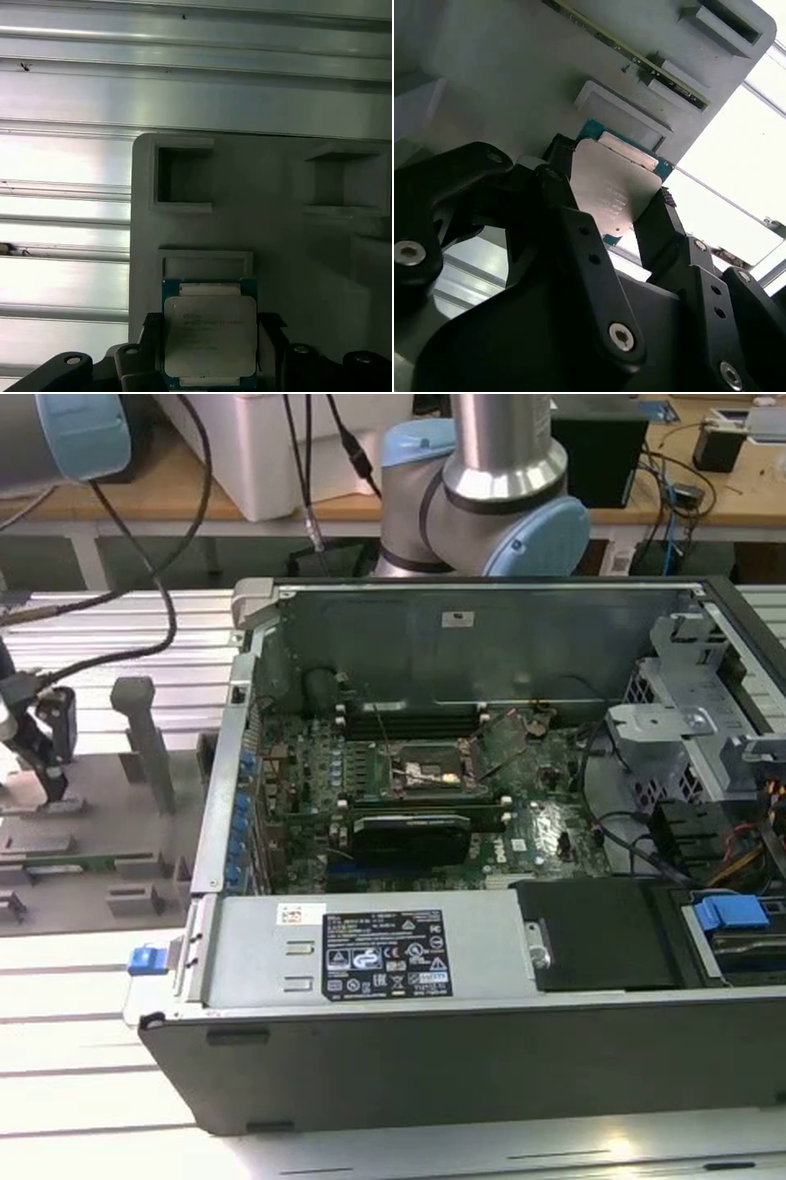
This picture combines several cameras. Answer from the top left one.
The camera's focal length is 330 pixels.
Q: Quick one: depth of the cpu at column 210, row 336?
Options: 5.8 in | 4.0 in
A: 5.8 in
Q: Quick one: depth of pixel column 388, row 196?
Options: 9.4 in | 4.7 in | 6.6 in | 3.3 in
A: 6.6 in
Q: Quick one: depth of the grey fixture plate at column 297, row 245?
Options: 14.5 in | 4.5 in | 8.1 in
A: 8.1 in
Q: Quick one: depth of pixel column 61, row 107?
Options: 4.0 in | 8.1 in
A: 8.1 in
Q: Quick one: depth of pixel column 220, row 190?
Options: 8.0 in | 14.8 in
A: 8.0 in
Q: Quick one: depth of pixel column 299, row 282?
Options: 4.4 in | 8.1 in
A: 8.1 in
